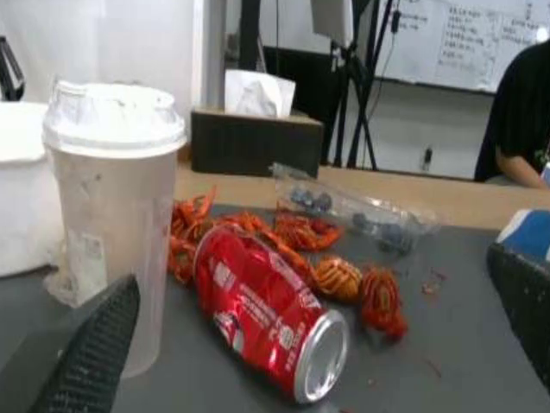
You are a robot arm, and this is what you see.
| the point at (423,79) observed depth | 265 cm |
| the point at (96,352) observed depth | 9 cm |
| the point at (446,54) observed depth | 262 cm |
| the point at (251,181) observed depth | 72 cm |
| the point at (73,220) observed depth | 25 cm |
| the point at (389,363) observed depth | 34 cm |
